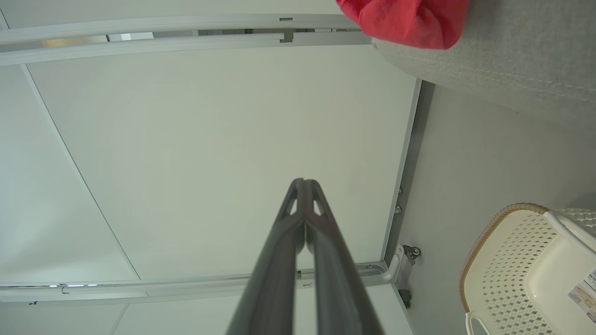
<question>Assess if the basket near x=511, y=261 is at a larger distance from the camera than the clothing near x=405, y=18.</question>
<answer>yes</answer>
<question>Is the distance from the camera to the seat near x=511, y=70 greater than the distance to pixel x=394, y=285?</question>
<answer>no</answer>
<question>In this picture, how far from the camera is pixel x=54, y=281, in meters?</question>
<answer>Roughly 1.037 meters from the viewpoint.</answer>
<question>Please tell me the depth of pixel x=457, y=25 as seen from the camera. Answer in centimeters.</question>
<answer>Looks like 15.4 centimeters.</answer>
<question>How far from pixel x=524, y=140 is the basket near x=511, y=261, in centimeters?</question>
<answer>Roughly 24.7 centimeters.</answer>
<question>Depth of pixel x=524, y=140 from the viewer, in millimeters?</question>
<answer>I'd say 457 millimeters.</answer>
